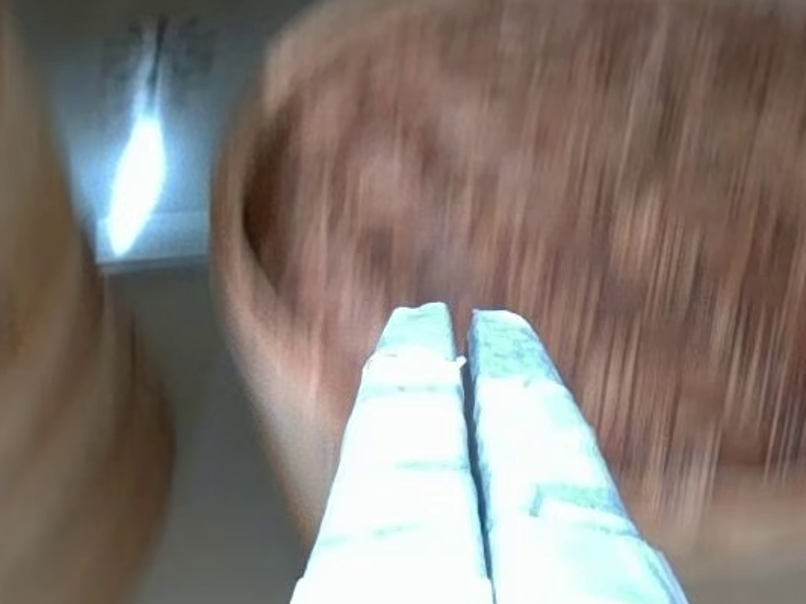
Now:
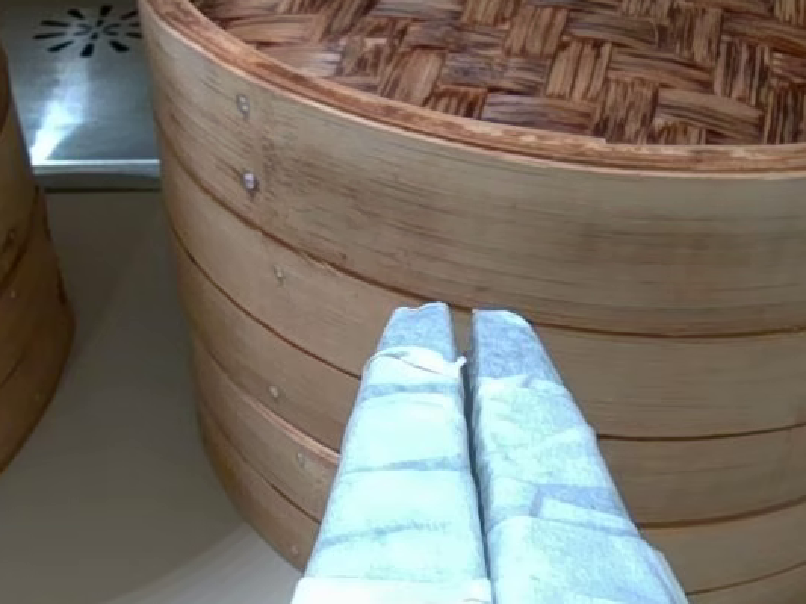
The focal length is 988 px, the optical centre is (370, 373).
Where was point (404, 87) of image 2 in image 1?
hidden
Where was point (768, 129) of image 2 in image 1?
[780, 439]
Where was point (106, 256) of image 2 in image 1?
[196, 346]
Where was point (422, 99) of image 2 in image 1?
hidden
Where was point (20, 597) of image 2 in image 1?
out of view
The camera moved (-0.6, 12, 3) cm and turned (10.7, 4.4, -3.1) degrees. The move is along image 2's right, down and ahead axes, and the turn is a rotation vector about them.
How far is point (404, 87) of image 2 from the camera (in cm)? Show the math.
Same point in image 1: hidden, so can't triangulate
Estimated depth ≈ 22.7 cm
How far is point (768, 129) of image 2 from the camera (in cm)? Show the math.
Same point in image 1: (780, 439)
Lens distortion: small
With the camera's turn undone = (780, 439) rotated by (-10.7, -4.4, 3.1) degrees = (696, 645)
Parallax in y = 645 − 129 = 516 px
Pixels from centre = 645 − 373 = 272 px
Depth = (focal length × move down − pixels from centre × move ahead) ÷ parallax = (988 × 12 − 272 × 3) ÷ 516 = (11856 − 816) ÷ 516 = 11040 ÷ 516 = 21.4 cm
